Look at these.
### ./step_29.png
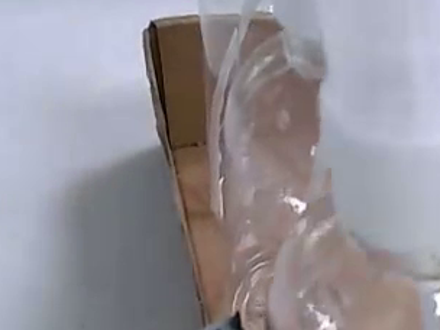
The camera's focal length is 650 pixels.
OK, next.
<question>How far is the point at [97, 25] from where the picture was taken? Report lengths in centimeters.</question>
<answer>36.0 cm.</answer>
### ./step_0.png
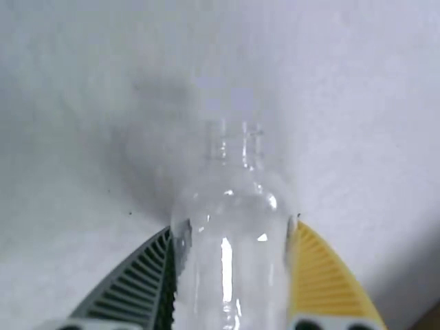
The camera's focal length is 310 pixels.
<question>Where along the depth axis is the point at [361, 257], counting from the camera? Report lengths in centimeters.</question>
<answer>15.0 cm.</answer>
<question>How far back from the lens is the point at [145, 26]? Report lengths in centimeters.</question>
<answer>11.1 cm.</answer>
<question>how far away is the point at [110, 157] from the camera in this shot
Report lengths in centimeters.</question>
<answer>11.8 cm.</answer>
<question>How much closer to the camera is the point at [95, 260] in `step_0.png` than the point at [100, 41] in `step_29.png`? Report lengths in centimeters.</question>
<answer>22.7 cm.</answer>
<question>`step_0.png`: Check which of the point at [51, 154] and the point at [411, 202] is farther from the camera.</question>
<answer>The point at [411, 202].</answer>
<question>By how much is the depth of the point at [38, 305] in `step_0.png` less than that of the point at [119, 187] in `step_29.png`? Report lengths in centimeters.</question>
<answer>15.7 cm.</answer>
